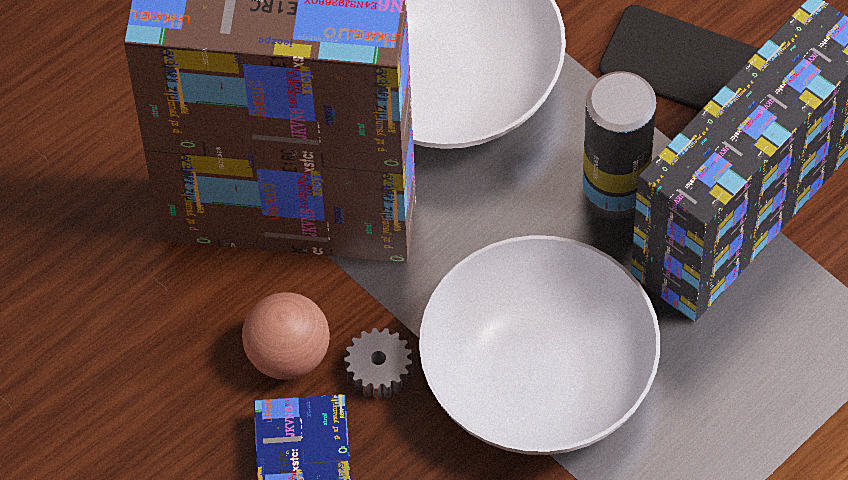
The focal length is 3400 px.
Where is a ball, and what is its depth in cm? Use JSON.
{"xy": [285, 335], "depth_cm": 256.3}
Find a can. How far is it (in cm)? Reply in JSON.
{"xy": [617, 138], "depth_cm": 257.2}
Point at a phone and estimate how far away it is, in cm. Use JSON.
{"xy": [674, 56], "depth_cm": 273.5}
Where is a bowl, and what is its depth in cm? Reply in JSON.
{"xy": [480, 66], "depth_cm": 273.8}
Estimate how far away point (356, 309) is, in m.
2.643
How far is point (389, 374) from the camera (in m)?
2.591
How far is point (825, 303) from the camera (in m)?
2.637
